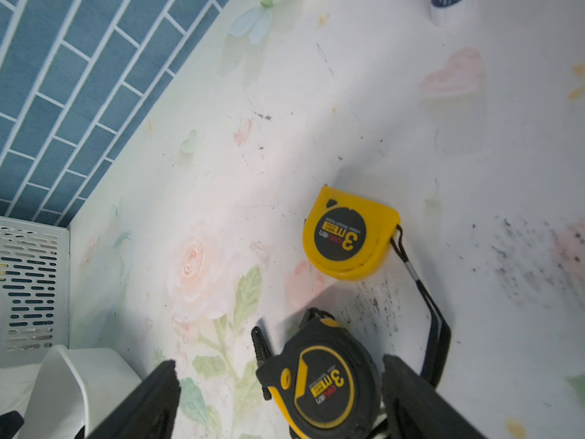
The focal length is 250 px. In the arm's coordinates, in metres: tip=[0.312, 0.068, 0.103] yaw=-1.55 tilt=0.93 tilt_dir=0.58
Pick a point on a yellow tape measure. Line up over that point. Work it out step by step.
Yellow tape measure: pixel (348, 236)
Where the gripper would land: (338, 347)
Error right in the image ≈ 0.009 m
Error up in the image ≈ 0.063 m
Image right, in the arm's axes = (cos(yaw), sin(yaw)) = (cos(-1.55), sin(-1.55)) = (0.021, -1.000)
Image up, in the arm's axes = (-sin(yaw), cos(yaw)) = (1.000, 0.021)
Move = error right × image right + error up × image up = 0.009 × (0.021, -1.000) + 0.063 × (1.000, 0.021) = (0.063, -0.008) m
Goal = tip + move = (0.312, 0.068) + (0.063, -0.008) = (0.375, 0.060) m
Distance to move = √(0.063² + (-0.008)²) = 0.064 m
Lined up before moving (within 0.02 m)? 0.064 ≥ 0.02, so no
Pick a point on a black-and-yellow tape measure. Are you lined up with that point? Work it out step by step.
Black-and-yellow tape measure: pixel (321, 380)
Where the gripper would land: (338, 347)
Error right in the image ≈ -0.010 m
Error up in the image ≈ -0.018 m
Image right, in the arm's axes = (cos(yaw), sin(yaw)) = (cos(-1.55), sin(-1.55)) = (0.021, -1.000)
Image up, in the arm's axes = (-sin(yaw), cos(yaw)) = (1.000, 0.021)
Move = error right × image right + error up × image up = -0.010 × (0.021, -1.000) + (-0.018) × (1.000, 0.021) = (-0.018, 0.010) m
Goal = tip + move = (0.312, 0.068) + (-0.018, 0.010) = (0.294, 0.078) m
Distance to move = √((-0.018)² + 0.010²) = 0.021 m
Lined up (within 0.02 m)? 0.021 ≥ 0.02, so no
